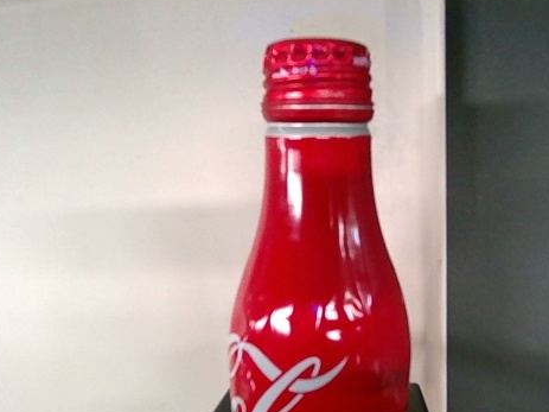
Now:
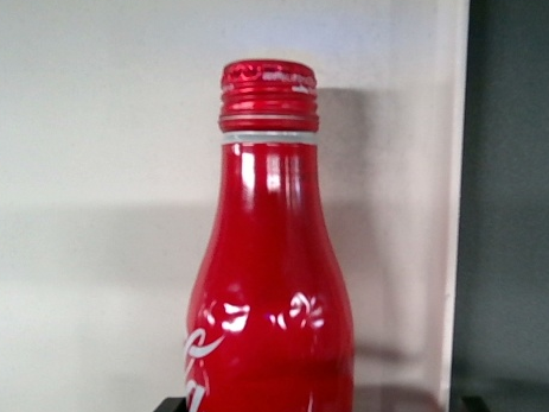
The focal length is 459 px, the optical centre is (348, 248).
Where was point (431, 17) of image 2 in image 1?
[416, 40]
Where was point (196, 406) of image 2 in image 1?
moved
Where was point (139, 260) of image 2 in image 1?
[192, 252]
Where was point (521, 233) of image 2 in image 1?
[500, 210]
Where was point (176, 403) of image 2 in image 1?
on the gripper
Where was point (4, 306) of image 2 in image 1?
[84, 297]
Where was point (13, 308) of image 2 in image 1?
[91, 297]
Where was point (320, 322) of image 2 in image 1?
moved
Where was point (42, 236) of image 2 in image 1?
[112, 237]
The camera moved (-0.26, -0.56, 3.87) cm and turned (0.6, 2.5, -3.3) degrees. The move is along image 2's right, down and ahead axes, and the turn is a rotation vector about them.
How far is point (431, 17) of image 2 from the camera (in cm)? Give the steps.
In image 1: (416, 40)
Lens distortion: small
With the camera's turn undone = (416, 40) rotated by (-0.6, -2.5, 3.3) degrees = (407, 51)
Disparity in y = 51 - 17 = 34 px
Pixels from centre = 51 - 248 = -197 px
Depth = (focal length * move down - pixels from centre * move ahead) / disparity = (459 * (-0.56) - (-197) * 3.87) / 34 = (-257.04 - (-762.39)) / 34 = 505.35 / 34 = 14.9 cm
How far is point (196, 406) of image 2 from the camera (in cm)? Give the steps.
In image 1: it moved, so can't triangulate
Depth by eye ≈ 12.7 cm
